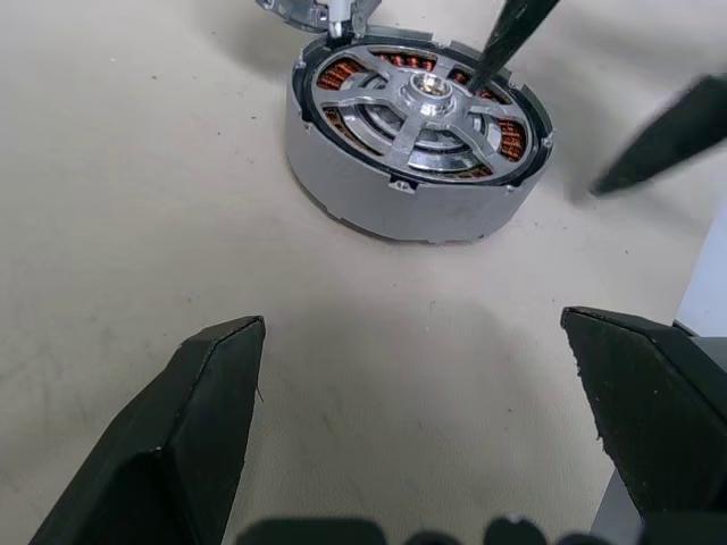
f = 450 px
Quick one: depth of the silver spoked rotor at column 420, row 108 (mm)?
Answer:
152
How far does the motor housing at column 386, row 204 lie from the point of view of this shot (mm)?
Answer:
139
The spot at pixel column 695, row 215 — depth (mm)?
Answer:
195
Estimate the true distance between the silver spoked rotor at column 420, row 108 and the motor housing at column 386, row 204. Use mm.
Answer:
39
Let me know the depth of the spot at pixel column 393, row 48. Use mm.
Answer:
173
closer one? the spot at pixel column 453, row 80 / the spot at pixel column 486, row 66
Answer:
spot at pixel column 486, row 66
Now determine: the spot at pixel column 132, row 262 or the spot at pixel column 308, row 69, which is farther from the camera?
Answer:
spot at pixel column 308, row 69
